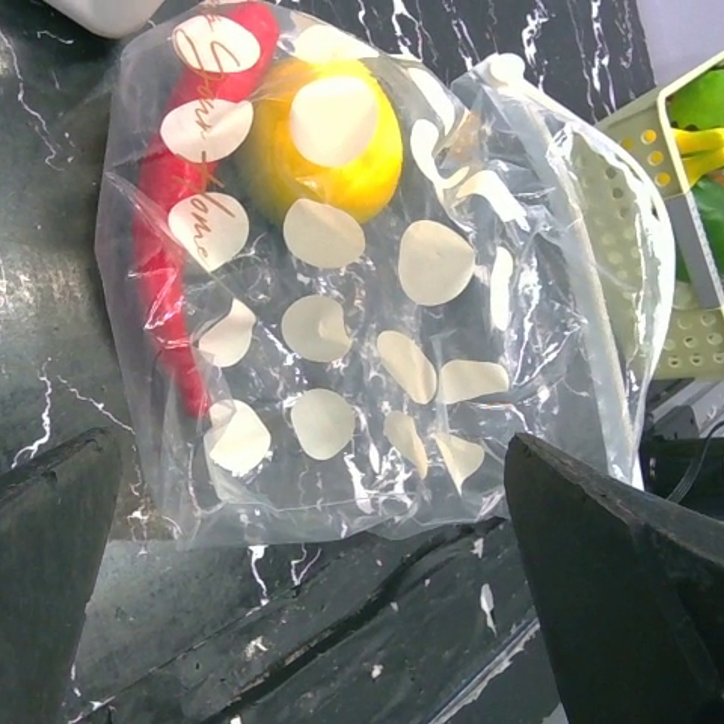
Question: If the gripper needs to reach the red chili located at <168, 227>, does it go left or right from the camera's viewpoint?
[A] right [B] left
Answer: B

Question: Which side of the red chili located at <168, 227> needs a block so the yellow-orange fruit located at <328, 144> can't slide sideways into it, left or right, from the camera's view?
[A] right [B] left
Answer: A

